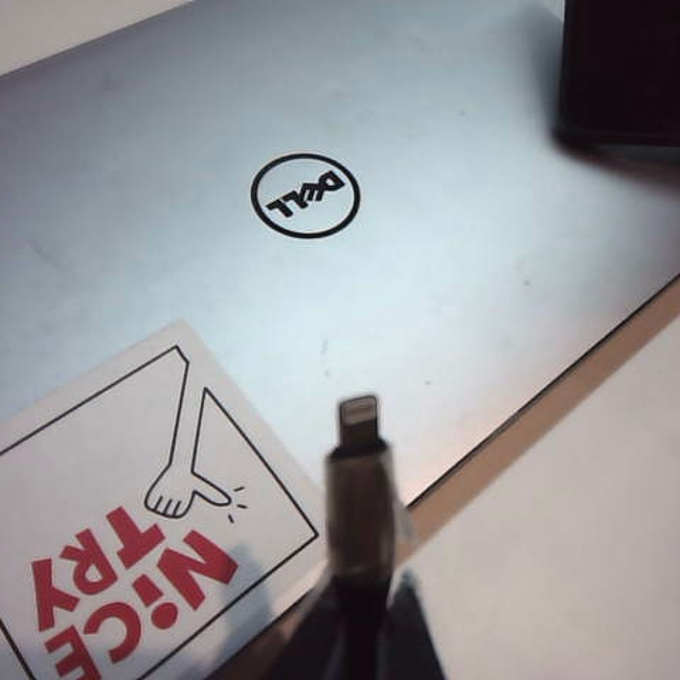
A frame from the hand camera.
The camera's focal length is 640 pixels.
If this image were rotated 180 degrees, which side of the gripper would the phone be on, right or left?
left
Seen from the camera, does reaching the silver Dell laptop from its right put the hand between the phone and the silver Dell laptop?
yes
